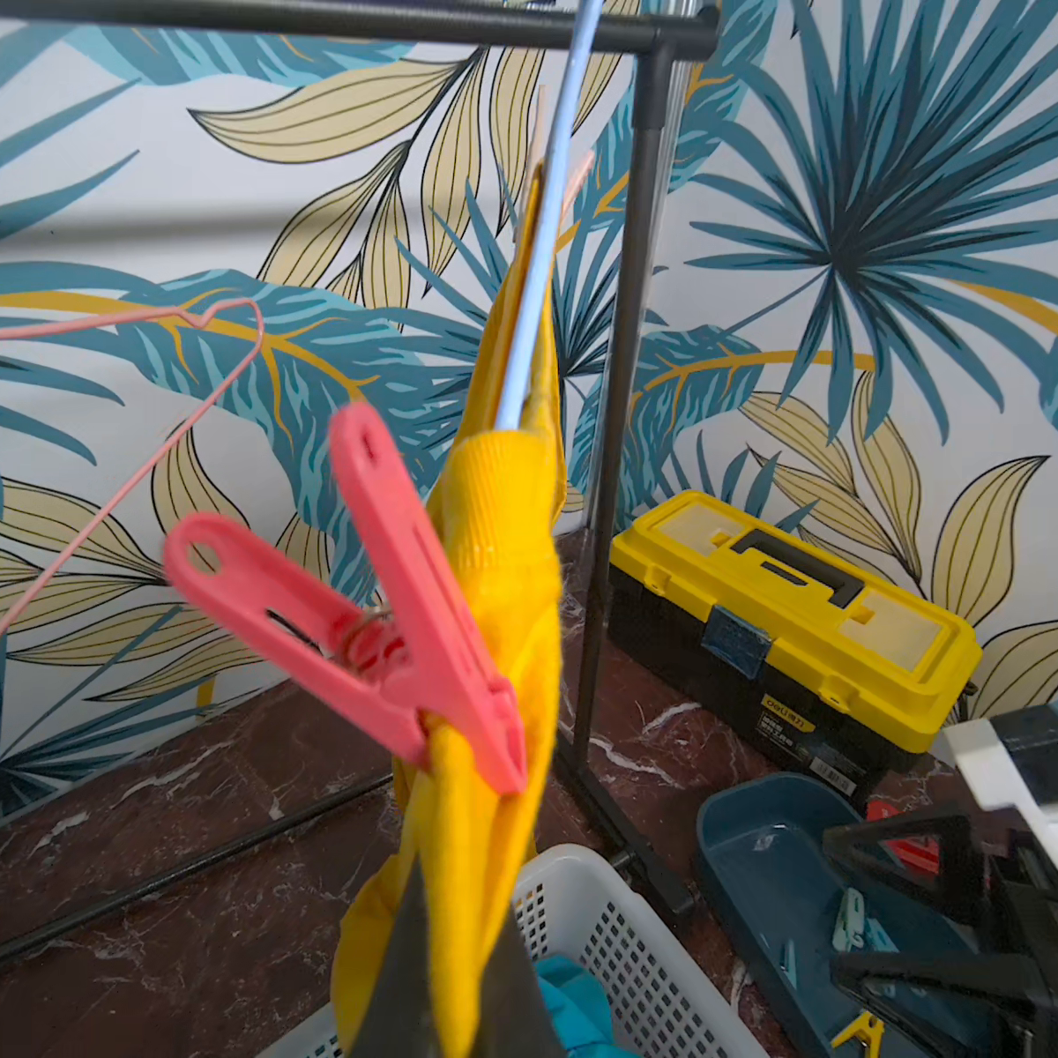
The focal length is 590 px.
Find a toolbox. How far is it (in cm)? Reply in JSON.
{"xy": [815, 655], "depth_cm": 59.1}
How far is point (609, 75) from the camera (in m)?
0.70
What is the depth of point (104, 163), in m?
0.46
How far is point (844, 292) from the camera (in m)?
0.65
